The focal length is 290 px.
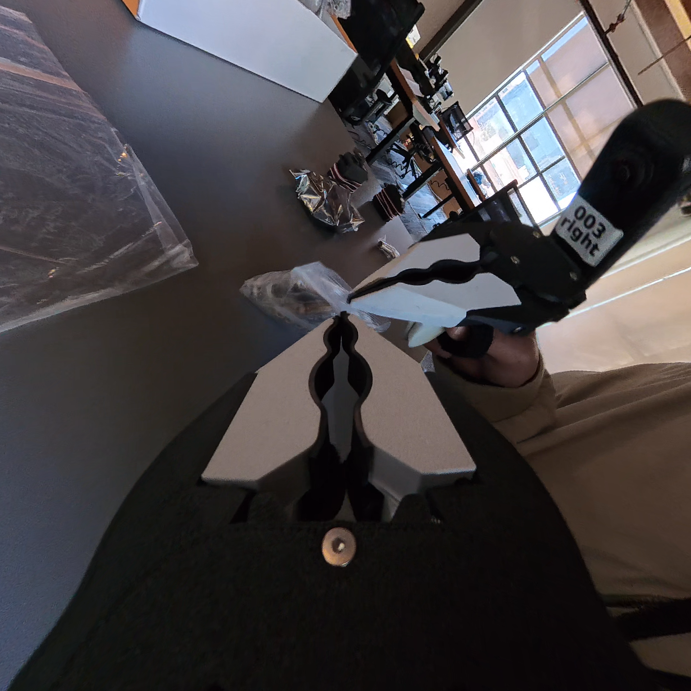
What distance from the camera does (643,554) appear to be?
0.670 feet

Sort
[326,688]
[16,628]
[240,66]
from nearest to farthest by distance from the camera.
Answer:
[326,688], [16,628], [240,66]

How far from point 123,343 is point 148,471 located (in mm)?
101

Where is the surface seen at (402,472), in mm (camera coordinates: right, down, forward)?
(13, 29, 67)

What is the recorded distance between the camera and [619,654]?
0.042 metres

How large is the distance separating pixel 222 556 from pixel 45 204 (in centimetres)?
18.4

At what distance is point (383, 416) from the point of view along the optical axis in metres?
0.080

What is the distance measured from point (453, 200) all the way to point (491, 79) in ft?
7.078

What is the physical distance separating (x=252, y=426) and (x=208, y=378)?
0.331 ft

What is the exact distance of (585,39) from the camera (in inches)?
164.91

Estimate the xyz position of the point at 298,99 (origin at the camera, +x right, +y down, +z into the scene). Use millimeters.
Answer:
(-70, -363, 428)

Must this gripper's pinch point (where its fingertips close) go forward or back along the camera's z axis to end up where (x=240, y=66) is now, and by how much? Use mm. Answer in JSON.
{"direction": "forward", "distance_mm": 186}

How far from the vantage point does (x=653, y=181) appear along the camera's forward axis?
0.139 metres

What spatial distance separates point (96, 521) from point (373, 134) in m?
4.701

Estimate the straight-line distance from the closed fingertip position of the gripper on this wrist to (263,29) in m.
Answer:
0.378

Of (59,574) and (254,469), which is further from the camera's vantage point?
(59,574)

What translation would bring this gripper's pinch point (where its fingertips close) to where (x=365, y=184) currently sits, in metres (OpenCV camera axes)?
(0.034, -0.256, 0.335)

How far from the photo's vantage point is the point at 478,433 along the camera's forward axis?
7.5 cm

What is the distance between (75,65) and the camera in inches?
7.16

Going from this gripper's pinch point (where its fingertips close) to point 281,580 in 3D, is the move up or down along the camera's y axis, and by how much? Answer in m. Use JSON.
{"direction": "down", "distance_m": 0.051}

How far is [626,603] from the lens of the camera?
19.5cm

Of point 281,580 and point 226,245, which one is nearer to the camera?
point 281,580

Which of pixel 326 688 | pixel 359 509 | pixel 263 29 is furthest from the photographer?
pixel 263 29

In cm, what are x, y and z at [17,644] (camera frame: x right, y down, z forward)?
(-9.9, 9.0, 8.7)

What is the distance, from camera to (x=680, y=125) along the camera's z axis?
0.128 meters

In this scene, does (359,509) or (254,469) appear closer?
(254,469)

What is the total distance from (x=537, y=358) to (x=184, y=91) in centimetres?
37.3
